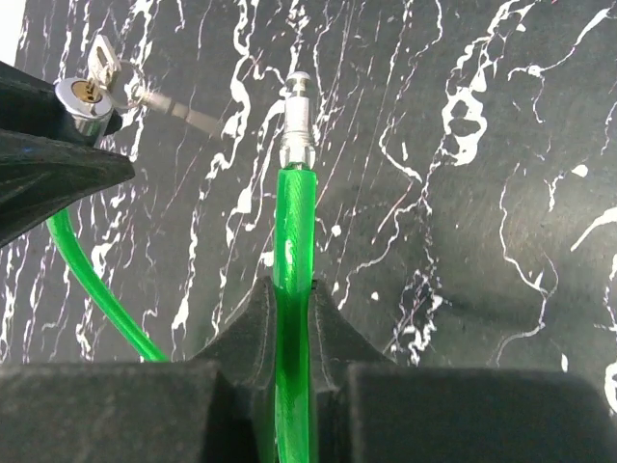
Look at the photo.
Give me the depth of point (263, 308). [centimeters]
11.3 centimeters.
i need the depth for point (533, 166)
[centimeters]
21.7 centimeters.
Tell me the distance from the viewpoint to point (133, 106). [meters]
0.377 meters.
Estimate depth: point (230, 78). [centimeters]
32.9 centimeters.
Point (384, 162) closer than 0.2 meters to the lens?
No.
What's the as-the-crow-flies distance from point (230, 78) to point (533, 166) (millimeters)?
227 millimeters.
